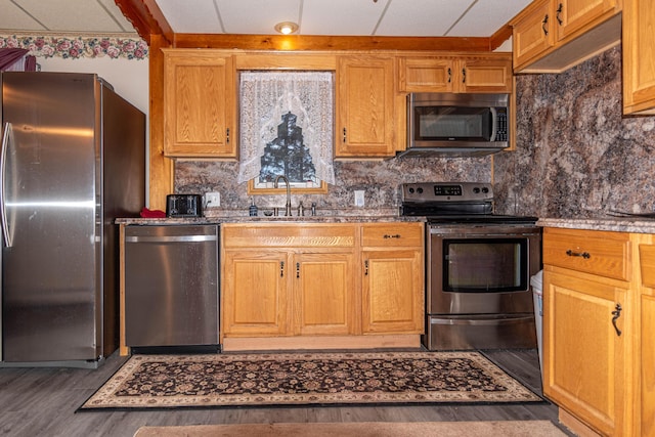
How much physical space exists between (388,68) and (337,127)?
0.60 m

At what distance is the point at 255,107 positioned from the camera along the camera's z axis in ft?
10.6

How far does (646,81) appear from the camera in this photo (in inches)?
65.3

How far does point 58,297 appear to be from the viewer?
247cm

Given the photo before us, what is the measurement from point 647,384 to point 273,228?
2.04 m

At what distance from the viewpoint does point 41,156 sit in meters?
2.44

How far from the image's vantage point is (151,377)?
2336mm

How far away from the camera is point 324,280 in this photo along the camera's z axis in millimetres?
2779

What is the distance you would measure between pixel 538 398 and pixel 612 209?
1.10 m

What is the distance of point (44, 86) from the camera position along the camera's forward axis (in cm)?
244

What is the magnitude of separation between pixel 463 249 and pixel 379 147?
985 millimetres

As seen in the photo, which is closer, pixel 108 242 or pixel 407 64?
pixel 108 242

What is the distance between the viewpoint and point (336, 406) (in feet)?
6.48

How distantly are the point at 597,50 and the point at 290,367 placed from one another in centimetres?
253

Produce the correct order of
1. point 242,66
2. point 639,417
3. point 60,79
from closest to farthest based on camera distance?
point 639,417 → point 60,79 → point 242,66

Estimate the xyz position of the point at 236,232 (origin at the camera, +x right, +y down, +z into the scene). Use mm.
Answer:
(-601, 95, 2754)

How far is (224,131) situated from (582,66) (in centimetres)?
239

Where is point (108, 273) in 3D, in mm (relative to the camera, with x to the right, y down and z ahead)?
(-1382, 350, 2625)

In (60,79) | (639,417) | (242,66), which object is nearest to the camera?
(639,417)

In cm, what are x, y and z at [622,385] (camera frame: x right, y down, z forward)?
(101, 57, 142)

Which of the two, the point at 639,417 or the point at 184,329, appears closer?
the point at 639,417

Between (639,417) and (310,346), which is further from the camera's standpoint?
(310,346)

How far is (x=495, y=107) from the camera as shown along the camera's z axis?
317cm
